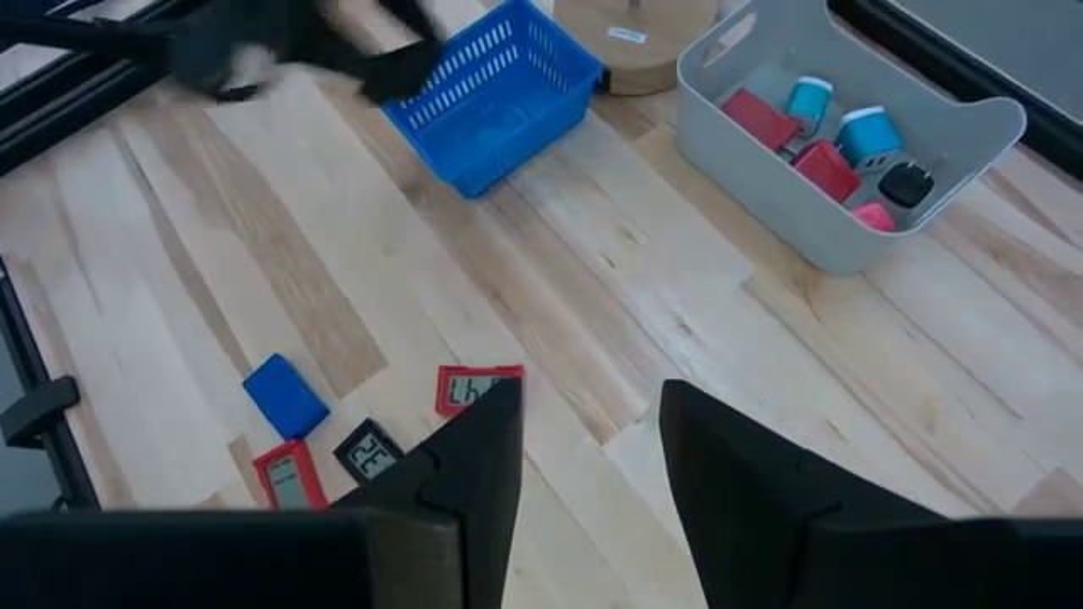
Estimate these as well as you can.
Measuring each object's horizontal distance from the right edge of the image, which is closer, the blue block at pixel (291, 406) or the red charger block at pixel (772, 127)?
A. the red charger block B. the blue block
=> A
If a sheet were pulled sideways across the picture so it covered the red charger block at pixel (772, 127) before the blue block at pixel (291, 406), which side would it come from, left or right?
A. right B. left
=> A
